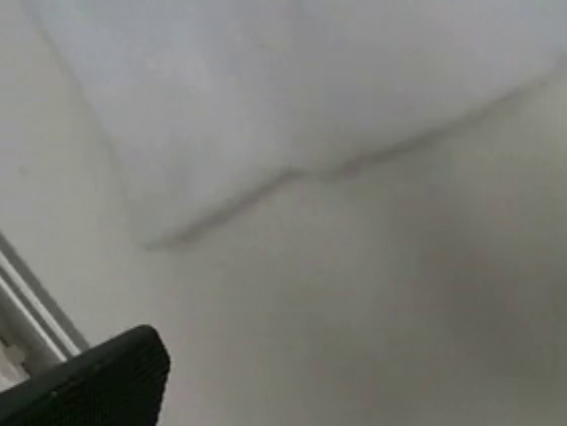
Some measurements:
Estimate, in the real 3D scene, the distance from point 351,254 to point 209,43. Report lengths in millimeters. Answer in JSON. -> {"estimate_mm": 78}
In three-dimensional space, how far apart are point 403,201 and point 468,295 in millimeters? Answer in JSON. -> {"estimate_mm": 35}
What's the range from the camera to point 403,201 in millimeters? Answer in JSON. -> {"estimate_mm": 241}
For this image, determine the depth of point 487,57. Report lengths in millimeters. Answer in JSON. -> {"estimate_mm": 219}
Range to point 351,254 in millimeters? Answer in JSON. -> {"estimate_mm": 254}
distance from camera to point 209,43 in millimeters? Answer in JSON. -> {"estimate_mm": 253}
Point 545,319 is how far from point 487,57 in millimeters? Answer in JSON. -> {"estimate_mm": 81}
